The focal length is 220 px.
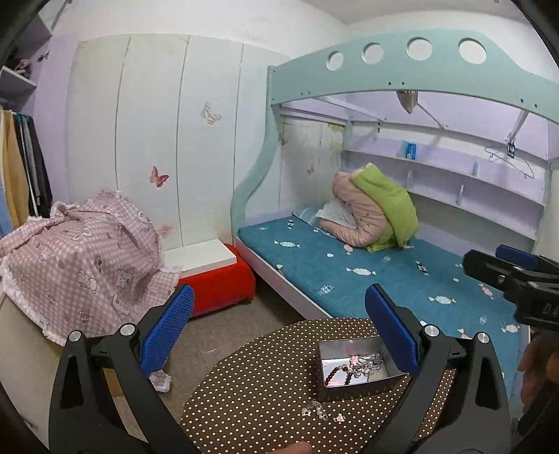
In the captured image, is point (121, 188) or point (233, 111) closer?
point (121, 188)

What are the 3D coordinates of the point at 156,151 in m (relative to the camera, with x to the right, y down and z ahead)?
(-0.739, -0.439, 1.080)

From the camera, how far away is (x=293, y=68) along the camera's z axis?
1083 mm

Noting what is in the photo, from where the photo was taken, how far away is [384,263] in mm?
1192

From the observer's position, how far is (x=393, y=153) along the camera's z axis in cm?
156.8

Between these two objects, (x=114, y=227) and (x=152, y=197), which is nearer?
(x=114, y=227)

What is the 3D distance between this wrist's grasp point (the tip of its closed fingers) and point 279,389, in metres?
0.288

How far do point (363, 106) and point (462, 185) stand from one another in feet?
3.749

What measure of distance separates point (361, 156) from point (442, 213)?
905mm

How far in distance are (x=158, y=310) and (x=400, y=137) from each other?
193.5cm

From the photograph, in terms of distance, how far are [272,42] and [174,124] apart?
3.229 feet

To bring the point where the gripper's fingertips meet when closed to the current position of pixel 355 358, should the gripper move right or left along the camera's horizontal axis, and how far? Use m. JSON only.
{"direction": "right", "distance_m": 0.145}

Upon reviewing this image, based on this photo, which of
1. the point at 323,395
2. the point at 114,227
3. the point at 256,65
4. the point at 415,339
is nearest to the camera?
the point at 415,339

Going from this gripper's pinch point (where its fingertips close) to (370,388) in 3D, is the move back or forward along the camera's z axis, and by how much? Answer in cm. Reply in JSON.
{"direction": "forward", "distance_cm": 11.1}

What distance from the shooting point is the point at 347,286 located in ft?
3.284

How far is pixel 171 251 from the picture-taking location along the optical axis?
1292mm

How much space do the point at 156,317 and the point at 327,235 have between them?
4.998ft

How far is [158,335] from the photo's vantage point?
0.228 feet

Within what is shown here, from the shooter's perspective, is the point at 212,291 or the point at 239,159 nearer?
the point at 212,291

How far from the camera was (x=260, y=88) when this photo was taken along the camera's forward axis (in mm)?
1304

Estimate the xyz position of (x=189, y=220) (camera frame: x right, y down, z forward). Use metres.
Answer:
(-0.605, -0.030, 1.354)

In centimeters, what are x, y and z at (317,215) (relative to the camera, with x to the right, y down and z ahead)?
(27.8, -7.1, 156.9)

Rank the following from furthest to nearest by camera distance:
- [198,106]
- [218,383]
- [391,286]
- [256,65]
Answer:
[256,65] > [198,106] > [391,286] > [218,383]

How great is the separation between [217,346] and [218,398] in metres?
0.941

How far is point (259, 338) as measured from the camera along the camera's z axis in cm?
39.1

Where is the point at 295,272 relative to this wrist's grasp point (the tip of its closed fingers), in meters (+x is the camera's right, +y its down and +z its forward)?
(0.083, 0.214, 0.982)

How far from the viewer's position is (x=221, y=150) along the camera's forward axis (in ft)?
4.348
